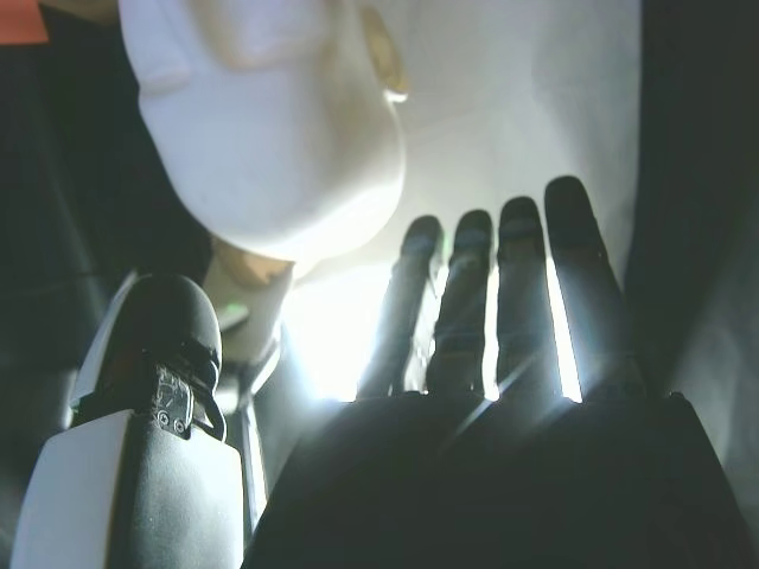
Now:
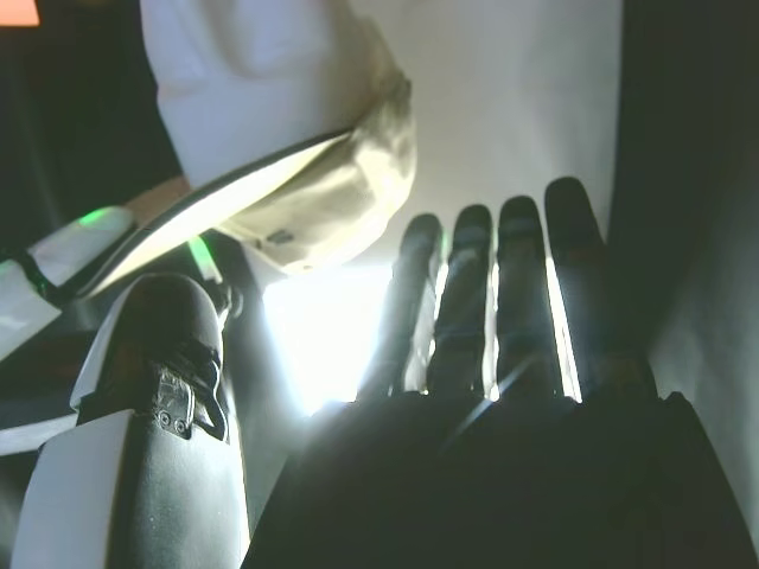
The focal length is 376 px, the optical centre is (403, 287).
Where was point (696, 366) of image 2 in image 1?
[733, 362]
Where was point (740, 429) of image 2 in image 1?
out of view
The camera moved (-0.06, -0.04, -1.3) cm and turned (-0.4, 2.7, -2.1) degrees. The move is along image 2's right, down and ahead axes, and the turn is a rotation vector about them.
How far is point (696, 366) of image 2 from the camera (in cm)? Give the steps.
Same point in image 1: (733, 362)
Lens distortion: too large to triangulate
Estimated depth ≈ 57.2 cm
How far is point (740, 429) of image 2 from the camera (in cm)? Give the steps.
Same point in image 1: out of view, so can't triangulate
Estimated depth ≈ 51.0 cm
